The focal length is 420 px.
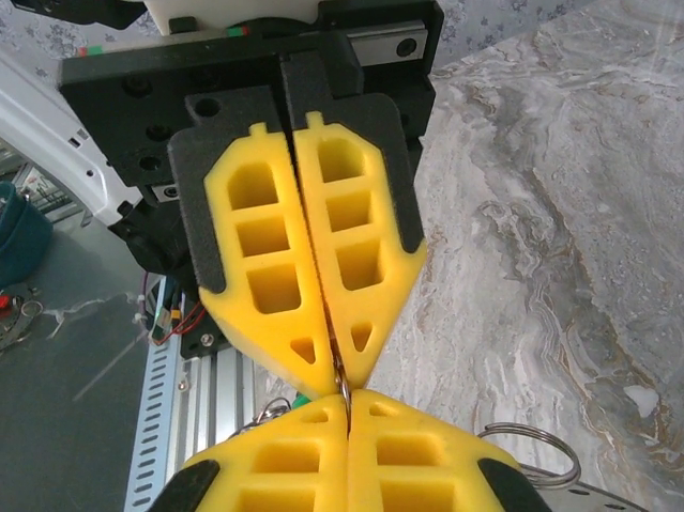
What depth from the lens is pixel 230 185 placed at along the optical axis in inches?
3.69

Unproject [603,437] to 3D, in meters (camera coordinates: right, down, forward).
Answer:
(0.175, 0.122, 0.277)

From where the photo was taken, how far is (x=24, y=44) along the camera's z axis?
52.5cm

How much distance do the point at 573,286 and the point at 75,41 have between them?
0.650 metres

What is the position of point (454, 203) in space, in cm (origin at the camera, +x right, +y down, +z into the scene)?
(12.2, -5.7, 45.3)

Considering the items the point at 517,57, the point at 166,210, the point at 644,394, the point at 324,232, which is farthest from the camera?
the point at 517,57

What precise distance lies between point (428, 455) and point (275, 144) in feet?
0.234

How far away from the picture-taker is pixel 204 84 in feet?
0.341

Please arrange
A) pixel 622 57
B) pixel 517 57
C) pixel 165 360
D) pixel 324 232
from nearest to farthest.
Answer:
pixel 324 232
pixel 165 360
pixel 622 57
pixel 517 57

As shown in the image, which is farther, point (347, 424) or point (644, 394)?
point (644, 394)

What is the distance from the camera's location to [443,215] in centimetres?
44.7

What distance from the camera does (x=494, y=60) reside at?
1.958 feet

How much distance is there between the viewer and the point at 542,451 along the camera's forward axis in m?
0.284

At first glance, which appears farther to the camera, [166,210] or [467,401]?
[166,210]

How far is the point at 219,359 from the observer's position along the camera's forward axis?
43.1cm

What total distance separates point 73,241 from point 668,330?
786 millimetres

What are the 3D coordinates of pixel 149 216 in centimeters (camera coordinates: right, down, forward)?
(-17.8, -3.7, 38.5)

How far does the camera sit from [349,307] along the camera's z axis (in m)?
0.093

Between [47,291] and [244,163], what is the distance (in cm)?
67.4

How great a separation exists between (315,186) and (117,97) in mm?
54

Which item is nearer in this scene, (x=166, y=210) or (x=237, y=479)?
(x=237, y=479)

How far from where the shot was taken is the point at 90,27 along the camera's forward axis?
53.4 centimetres

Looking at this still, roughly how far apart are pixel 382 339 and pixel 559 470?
25.8cm
